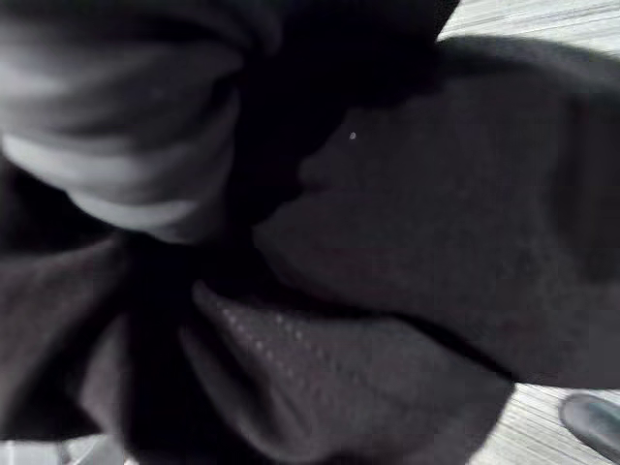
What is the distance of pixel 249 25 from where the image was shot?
6.7cm

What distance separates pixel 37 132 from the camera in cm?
6.3

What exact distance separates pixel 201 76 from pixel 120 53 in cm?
1.5

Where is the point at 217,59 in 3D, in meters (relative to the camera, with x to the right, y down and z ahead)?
(-0.019, -0.042, 0.068)

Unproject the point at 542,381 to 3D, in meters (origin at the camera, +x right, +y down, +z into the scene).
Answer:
(0.075, 0.041, 0.095)

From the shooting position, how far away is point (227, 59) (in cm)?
6.9

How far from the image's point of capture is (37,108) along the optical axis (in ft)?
0.188

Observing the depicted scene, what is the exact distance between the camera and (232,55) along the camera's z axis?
0.229 feet

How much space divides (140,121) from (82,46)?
0.015m

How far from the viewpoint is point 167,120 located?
68 mm

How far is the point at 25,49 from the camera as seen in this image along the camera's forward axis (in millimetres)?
51

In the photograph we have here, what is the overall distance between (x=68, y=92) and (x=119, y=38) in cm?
1.4

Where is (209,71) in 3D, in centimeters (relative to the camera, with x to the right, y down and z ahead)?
(-2.1, -3.9, 6.7)

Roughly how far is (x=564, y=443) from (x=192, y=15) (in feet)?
2.642

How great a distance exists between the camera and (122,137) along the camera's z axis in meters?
0.067

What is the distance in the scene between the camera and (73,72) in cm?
5.5
